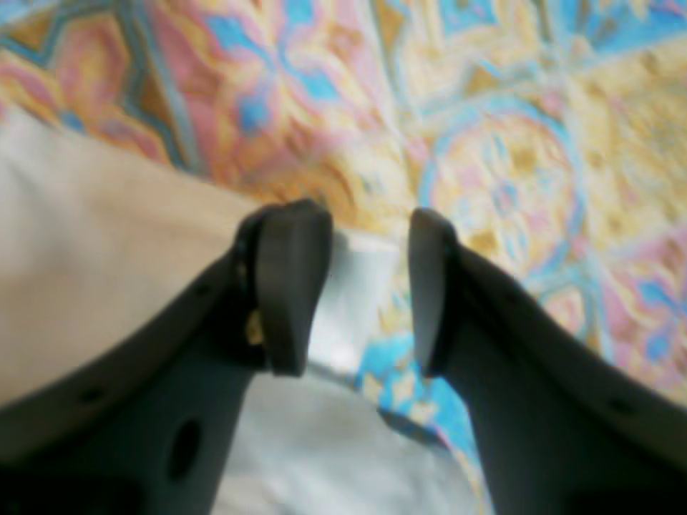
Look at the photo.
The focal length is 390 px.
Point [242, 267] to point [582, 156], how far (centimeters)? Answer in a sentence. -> The distance separating point [242, 267] and point [582, 156] is roughly 18.7 centimetres.
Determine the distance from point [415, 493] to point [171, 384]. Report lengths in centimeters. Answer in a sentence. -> The real-world distance between point [415, 493] and point [171, 384] is approximately 19.7 centimetres.
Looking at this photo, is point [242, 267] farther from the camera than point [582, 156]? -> Nope
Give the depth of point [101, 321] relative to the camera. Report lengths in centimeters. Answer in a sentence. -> From the viewpoint of this photo, point [101, 321] is 17.9 centimetres away.
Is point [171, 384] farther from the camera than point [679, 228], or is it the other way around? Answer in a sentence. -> In terms of distance to the camera, between point [171, 384] and point [679, 228] the larger belongs to point [679, 228].
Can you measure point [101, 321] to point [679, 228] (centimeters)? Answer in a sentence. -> distance from point [101, 321] to point [679, 228] is roughly 29.7 centimetres
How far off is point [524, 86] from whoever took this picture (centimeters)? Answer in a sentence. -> The range from the camera to point [524, 86] is 18.7 centimetres.
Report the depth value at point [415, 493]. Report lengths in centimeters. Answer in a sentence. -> Point [415, 493] is at a depth of 21.4 centimetres.
